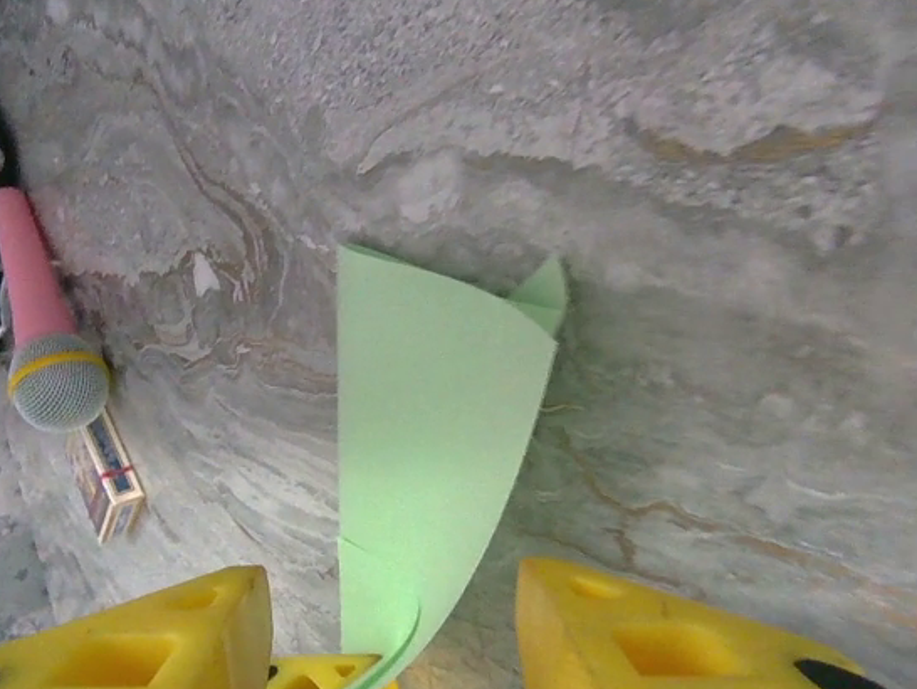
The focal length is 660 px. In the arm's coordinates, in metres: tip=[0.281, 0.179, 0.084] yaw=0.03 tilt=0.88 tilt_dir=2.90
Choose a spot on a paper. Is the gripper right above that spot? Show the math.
Paper: at (445, 362)
Where the gripper would land: (644, 458)
Error right in the image ≈ -0.055 m
Error up in the image ≈ 0.011 m
Image right, in the arm's axes = (cos(yaw), sin(yaw)) = (cos(0.03), sin(0.03)) = (1.000, 0.030)
Image up, in the arm's axes = (-sin(yaw), cos(yaw)) = (-0.030, 1.000)
Move = error right * image right + error up * image up = -0.055 * (1.000, 0.030) + 0.011 * (-0.030, 1.000) = (-0.055, 0.009) m
Goal = tip + move = (0.281, 0.179) + (-0.055, 0.009) = (0.226, 0.188) m
Length of the move = sqrt((-0.055)^2 + 0.009^2) = 0.056 m
Lined up (within 0.02 m)? 0.056 >= 0.02, so no
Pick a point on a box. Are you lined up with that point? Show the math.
Box: at (106, 478)
Where the gripper would land: (644, 458)
Error right in the image ≈ -0.311 m
Error up in the image ≈ -0.103 m
Image right, in the arm's axes = (cos(yaw), sin(yaw)) = (cos(0.03), sin(0.03)) = (1.000, 0.030)
Image up, in the arm's axes = (-sin(yaw), cos(yaw)) = (-0.030, 1.000)
Move = error right * image right + error up * image up = -0.311 * (1.000, 0.030) + (-0.103) * (-0.030, 1.000) = (-0.308, -0.112) m
Goal = tip + move = (0.281, 0.179) + (-0.308, -0.112) = (-0.027, 0.067) m
Length of the move = sqrt((-0.308)^2 + (-0.112)^2) = 0.328 m
Lined up (within 0.02 m)? 0.328 >= 0.02, so no
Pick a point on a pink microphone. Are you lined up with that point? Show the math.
Pink microphone: at (57, 378)
Where the gripper would land: (644, 458)
Error right in the image ≈ -0.308 m
Error up in the image ≈ -0.039 m, ignoring height (the point only appears above the landing spot because of the viewpoint)
Image right, in the arm's axes = (cos(yaw), sin(yaw)) = (cos(0.03), sin(0.03)) = (1.000, 0.030)
Image up, in the arm's axes = (-sin(yaw), cos(yaw)) = (-0.030, 1.000)
Move = error right * image right + error up * image up = -0.308 * (1.000, 0.030) + (-0.039) * (-0.030, 1.000) = (-0.307, -0.048) m
Goal = tip + move = (0.281, 0.179) + (-0.307, -0.048) = (-0.026, 0.131) m
Length of the move = sqrt((-0.307)^2 + (-0.048)^2) = 0.311 m
Lined up (within 0.02 m)? 0.311 >= 0.02, so no
